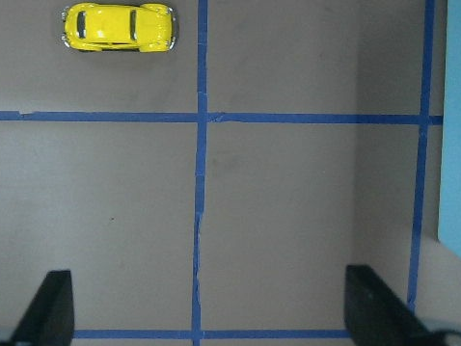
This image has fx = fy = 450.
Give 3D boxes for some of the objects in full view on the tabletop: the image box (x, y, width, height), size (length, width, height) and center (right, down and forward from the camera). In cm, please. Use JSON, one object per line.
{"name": "yellow toy car", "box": [61, 3, 115, 49], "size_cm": [11.0, 4.5, 3.4], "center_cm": [-10.9, -14.2, 42.1]}

